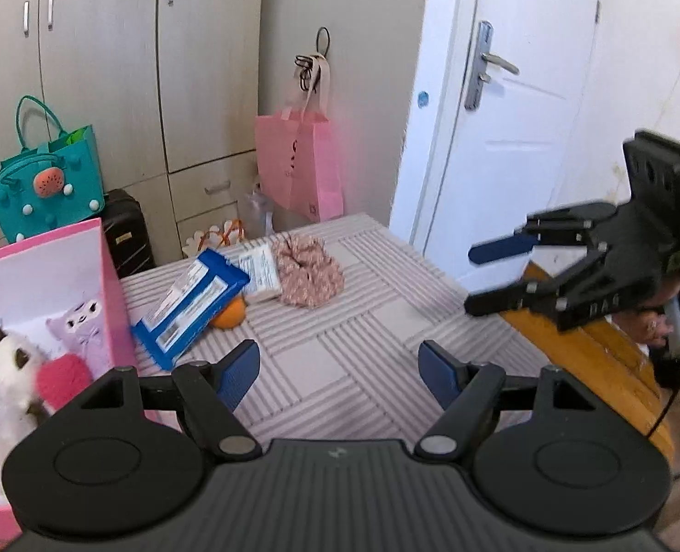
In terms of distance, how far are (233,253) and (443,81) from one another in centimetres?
54.6

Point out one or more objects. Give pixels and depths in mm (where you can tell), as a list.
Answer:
- purple plush (83, 330): 271 mm
- white plush cat (8, 364)
- red pom-pom (62, 379): 223 mm

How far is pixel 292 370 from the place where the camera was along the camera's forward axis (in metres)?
0.328

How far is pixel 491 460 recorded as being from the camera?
0.052 metres

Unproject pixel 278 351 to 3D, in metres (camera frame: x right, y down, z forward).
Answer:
(-0.063, 0.077, 0.344)

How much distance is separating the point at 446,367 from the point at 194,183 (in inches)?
45.38

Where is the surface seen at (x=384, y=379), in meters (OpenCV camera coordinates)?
(0.044, 0.103, 0.330)

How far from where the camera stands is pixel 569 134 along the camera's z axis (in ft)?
3.466

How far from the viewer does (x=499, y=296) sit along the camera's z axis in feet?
0.666

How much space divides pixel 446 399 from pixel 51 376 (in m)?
0.319

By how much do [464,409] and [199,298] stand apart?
0.981 feet

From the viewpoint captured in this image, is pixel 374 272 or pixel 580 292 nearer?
pixel 580 292

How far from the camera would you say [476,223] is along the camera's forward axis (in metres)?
1.006

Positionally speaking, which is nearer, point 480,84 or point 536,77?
point 480,84

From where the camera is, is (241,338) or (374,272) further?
(374,272)

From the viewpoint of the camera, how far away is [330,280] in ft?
1.363

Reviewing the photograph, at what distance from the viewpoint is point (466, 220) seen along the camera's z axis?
3.160ft

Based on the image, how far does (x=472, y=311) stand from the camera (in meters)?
0.217
